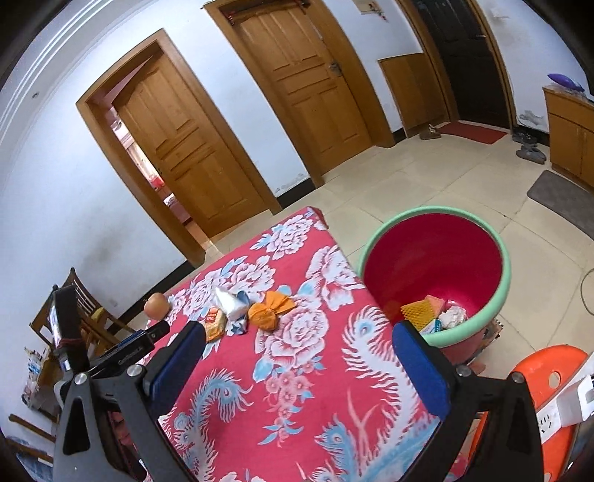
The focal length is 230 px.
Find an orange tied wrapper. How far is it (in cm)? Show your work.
Location: (263, 315)
Opposite edges: (255, 325), (284, 294)
Size in pixels = sqrt((284 - 255)**2 + (325 - 294)**2) = 42 px
Actual size ~ 6.2 cm
Depth = focal length * actual size / size in pixels = 230 * 6.2 / 42 = 34.0 cm
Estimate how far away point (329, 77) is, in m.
1.68
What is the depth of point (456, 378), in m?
0.06
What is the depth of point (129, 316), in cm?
199.4
